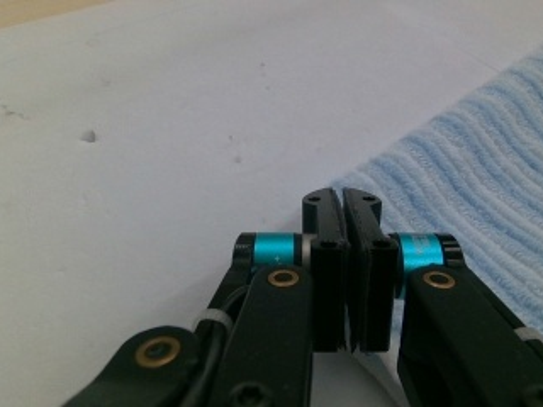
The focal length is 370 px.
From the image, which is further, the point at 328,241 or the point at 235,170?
the point at 235,170

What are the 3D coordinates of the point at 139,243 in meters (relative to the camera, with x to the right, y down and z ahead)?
(-0.043, 0.013, 0.124)

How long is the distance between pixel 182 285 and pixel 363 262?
0.06m

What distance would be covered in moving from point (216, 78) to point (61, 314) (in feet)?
0.38

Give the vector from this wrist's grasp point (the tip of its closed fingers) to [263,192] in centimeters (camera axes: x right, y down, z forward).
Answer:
(-2.2, -1.1, 2.5)

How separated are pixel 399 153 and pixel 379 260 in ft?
0.23

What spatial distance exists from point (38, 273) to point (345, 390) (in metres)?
0.10

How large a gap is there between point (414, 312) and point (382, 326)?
0.040 feet

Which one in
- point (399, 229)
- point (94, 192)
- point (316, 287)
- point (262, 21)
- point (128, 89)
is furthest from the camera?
point (262, 21)

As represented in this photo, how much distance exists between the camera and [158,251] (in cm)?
12.3

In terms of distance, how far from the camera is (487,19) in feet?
0.72

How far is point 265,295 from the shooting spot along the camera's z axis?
65mm

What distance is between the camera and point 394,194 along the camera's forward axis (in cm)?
12.2

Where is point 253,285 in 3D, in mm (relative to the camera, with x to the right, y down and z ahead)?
(-3, 15, 68)

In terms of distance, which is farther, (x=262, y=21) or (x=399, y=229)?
(x=262, y=21)

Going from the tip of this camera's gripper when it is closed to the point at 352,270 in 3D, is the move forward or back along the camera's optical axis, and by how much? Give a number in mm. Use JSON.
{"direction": "back", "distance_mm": 30}

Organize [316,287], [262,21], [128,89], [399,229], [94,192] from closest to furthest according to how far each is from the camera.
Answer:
[316,287]
[399,229]
[94,192]
[128,89]
[262,21]

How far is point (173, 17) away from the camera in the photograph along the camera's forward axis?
203 millimetres

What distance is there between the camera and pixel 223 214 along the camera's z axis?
0.13 m

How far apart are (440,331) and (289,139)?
11.0 centimetres

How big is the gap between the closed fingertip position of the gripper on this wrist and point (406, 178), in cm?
3.5

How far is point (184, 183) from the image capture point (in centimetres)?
13.9

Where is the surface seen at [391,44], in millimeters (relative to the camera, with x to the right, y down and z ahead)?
(66, -88, 198)

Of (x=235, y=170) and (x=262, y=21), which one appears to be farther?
(x=262, y=21)

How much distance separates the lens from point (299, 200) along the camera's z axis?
5.34 inches

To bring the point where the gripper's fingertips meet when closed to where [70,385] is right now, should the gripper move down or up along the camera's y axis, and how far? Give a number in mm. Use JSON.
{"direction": "down", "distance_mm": 40}

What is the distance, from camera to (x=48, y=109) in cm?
15.9
